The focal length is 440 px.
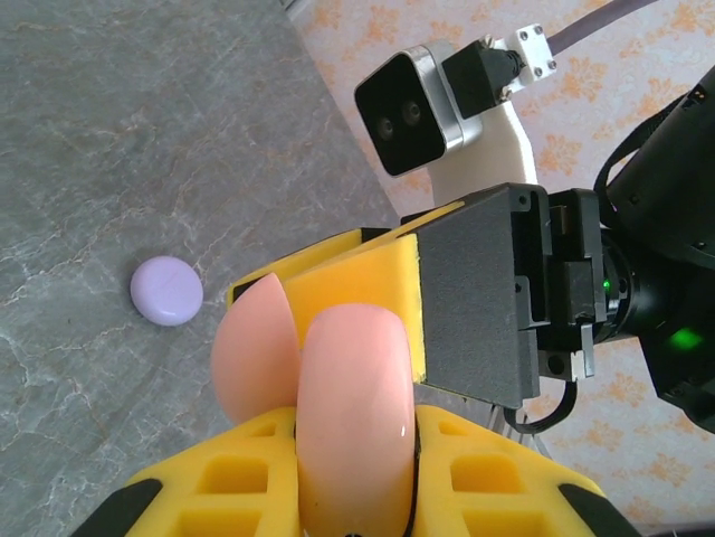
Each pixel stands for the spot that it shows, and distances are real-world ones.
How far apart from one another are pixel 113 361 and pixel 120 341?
0.014 metres

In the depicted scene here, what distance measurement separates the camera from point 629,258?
0.183 metres

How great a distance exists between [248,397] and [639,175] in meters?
0.170

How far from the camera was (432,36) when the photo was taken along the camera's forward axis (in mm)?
604

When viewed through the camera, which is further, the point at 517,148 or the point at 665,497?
the point at 665,497

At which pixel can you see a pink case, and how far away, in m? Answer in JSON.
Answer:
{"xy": [346, 403], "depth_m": 0.068}

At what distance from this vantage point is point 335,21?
2.156ft

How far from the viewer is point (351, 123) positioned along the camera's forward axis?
27.41 inches

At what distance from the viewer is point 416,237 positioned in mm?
103

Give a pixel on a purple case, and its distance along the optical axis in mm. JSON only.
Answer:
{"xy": [167, 290], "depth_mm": 293}

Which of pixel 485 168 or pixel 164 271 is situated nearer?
pixel 485 168

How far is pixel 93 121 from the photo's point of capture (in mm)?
323

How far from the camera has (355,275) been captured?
4.11 inches

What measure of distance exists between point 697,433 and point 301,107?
2.322ft

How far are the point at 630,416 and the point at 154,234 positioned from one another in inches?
27.34

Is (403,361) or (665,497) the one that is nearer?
(403,361)

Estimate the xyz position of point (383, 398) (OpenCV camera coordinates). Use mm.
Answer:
(5, 20, 68)

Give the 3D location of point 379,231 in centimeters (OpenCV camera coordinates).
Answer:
(1.2, -1.6, 18.7)

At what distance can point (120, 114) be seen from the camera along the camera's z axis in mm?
343
